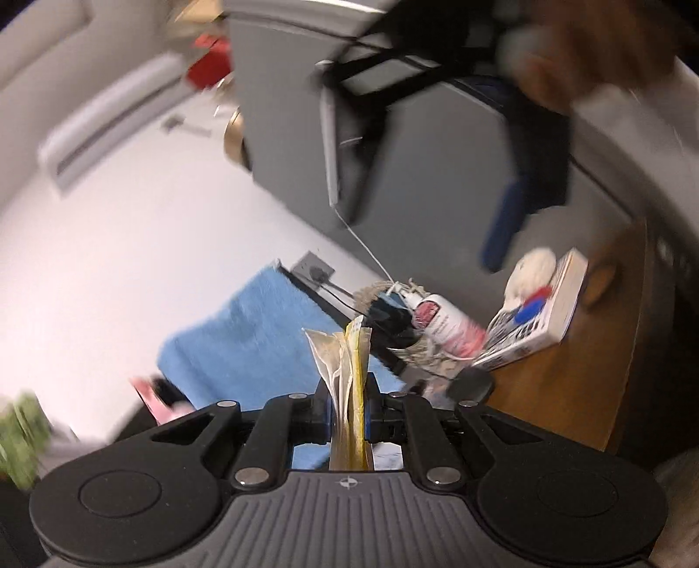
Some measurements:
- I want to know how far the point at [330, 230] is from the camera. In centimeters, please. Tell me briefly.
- 74.4 cm from the camera.
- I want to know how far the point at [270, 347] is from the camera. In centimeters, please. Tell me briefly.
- 60.5 cm from the camera.
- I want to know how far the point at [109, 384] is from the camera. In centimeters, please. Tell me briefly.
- 65.9 cm from the camera.
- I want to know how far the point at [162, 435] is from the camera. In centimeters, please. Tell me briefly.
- 7.1 cm from the camera.
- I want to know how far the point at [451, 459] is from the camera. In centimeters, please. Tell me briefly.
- 6.5 cm from the camera.
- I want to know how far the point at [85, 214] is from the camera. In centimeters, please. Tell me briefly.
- 84.5 cm from the camera.
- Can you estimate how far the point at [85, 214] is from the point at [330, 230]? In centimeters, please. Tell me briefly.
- Approximately 92.3 cm.
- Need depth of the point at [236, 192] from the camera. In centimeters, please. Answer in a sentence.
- The depth is 89.8 cm.
